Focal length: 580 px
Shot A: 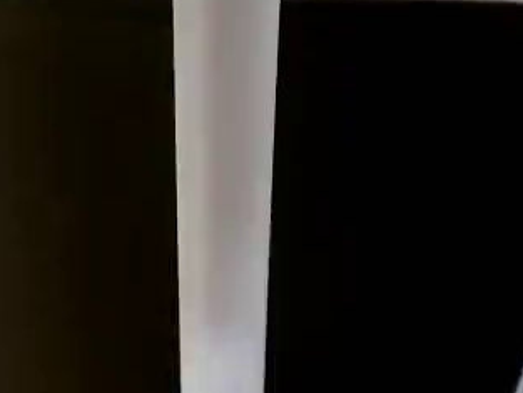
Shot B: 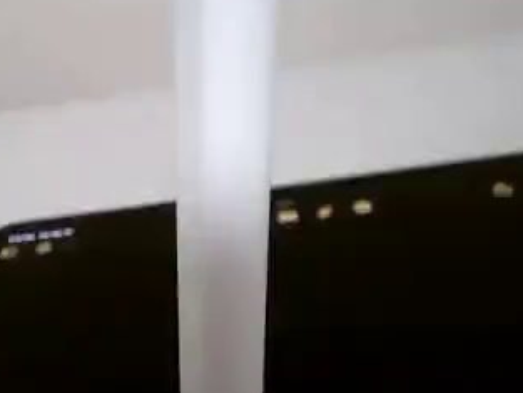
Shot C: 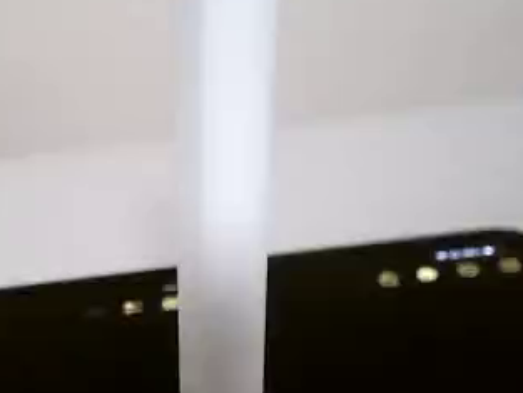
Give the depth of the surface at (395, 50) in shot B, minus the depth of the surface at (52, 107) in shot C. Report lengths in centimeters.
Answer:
4.5 centimeters.
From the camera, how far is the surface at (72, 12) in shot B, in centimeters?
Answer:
Around 29.0 centimeters.
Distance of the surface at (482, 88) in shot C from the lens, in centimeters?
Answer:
Around 31.6 centimeters.
